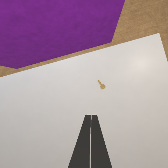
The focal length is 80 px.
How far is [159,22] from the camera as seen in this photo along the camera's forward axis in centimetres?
99.0

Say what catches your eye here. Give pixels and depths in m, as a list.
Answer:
- key (102, 85): 0.362 m

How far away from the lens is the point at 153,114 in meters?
0.327

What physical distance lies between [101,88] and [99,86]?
12mm

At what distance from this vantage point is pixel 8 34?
666mm

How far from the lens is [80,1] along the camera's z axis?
51.1cm

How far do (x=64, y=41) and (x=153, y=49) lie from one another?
0.779 m

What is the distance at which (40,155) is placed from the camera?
0.407 metres

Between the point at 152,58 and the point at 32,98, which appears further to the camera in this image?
the point at 32,98

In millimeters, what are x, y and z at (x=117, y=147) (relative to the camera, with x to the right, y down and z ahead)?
(148, 276, 351)

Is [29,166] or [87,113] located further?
[29,166]

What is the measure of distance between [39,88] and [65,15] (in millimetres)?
520

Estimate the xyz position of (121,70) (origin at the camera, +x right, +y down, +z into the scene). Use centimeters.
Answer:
(16.8, -5.8, 35.3)

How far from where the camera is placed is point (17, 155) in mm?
425

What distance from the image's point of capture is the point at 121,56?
35.3 cm

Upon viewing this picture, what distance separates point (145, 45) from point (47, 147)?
63.0 cm

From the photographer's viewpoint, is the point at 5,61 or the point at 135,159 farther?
the point at 5,61

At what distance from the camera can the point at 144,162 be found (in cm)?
33.0
